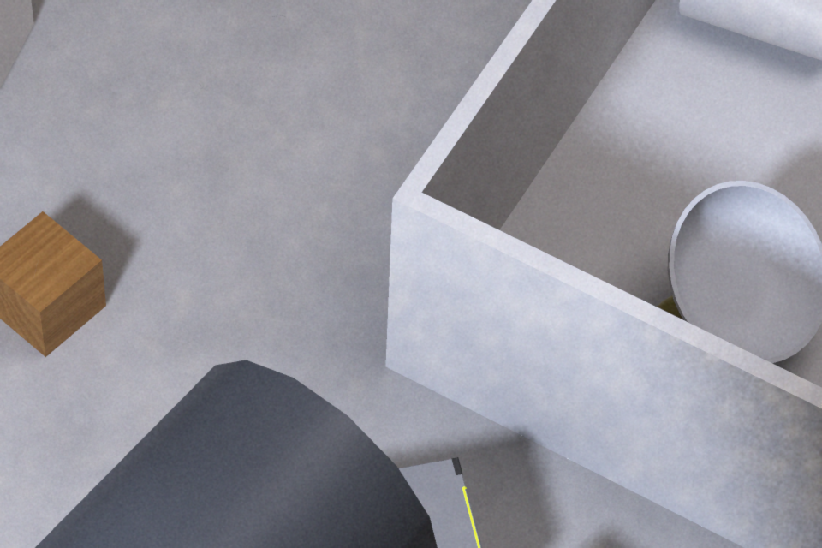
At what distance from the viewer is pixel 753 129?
1.972m

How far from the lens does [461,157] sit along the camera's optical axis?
177.9 centimetres

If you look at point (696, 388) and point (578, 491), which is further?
point (578, 491)

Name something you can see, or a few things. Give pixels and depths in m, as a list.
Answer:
- cube (48, 283): 1.845 m

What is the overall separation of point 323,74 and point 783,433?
0.425 m

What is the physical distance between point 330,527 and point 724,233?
30.73 inches

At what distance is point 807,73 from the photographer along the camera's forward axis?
199.6cm

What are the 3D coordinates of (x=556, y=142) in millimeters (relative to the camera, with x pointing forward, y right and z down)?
(1957, 86, -78)

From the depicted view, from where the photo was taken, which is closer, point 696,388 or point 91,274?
point 696,388

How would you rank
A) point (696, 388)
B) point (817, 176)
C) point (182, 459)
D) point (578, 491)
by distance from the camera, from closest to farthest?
point (182, 459), point (696, 388), point (578, 491), point (817, 176)

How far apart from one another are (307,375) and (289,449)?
746mm

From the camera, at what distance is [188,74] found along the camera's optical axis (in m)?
1.986

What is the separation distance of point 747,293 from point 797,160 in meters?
0.129

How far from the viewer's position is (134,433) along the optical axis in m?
1.849

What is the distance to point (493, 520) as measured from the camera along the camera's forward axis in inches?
71.87

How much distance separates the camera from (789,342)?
72.80 inches

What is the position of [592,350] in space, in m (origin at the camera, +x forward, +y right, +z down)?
(1.746, 0.096, 0.041)

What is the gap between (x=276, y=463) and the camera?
3.687 ft
